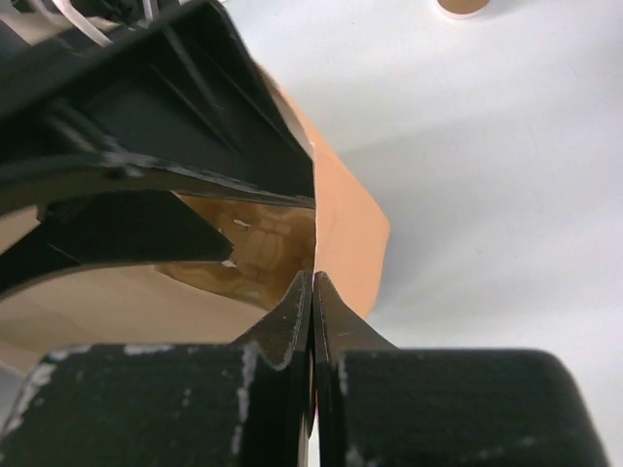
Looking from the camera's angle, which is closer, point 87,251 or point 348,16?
point 87,251

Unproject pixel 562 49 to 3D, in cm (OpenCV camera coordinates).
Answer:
(27.4, -20.8, 41.8)

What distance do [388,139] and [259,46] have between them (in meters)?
0.21

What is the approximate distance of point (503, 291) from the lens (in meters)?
0.40

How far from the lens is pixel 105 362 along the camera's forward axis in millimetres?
33

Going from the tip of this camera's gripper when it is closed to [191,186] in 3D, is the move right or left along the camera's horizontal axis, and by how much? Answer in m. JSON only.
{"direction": "left", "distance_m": 0.038}

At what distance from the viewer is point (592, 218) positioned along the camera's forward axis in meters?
0.39

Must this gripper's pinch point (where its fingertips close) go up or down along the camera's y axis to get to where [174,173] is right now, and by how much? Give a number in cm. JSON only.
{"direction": "up", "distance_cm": 3.5}

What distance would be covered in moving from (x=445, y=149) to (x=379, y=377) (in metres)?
0.43

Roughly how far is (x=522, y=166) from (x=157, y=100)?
405 millimetres

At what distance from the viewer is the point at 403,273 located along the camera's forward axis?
16.53 inches

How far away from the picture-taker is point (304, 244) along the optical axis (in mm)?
365

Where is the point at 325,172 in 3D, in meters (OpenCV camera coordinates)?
(0.004, -0.027, 0.162)

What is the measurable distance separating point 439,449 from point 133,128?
0.356ft

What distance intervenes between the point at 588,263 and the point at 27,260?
46.6 cm

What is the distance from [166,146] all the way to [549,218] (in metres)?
0.41

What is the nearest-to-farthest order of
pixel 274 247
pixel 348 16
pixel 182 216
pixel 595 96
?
pixel 182 216 → pixel 274 247 → pixel 595 96 → pixel 348 16

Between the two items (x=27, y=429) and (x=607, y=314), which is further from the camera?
(x=607, y=314)

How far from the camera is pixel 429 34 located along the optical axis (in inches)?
17.54

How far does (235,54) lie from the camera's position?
0.422ft

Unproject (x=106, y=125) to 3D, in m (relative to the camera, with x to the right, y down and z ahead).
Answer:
(-0.055, -0.030, 0.100)

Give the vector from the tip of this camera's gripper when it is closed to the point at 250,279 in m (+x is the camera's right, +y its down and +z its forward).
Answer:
(-0.064, 0.026, 0.230)

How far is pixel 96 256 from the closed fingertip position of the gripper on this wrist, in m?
0.11

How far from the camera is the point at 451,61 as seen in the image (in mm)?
438

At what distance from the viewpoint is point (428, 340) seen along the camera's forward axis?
40.7cm

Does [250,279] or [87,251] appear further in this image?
[250,279]

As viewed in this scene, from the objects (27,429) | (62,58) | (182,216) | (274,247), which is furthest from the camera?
(274,247)
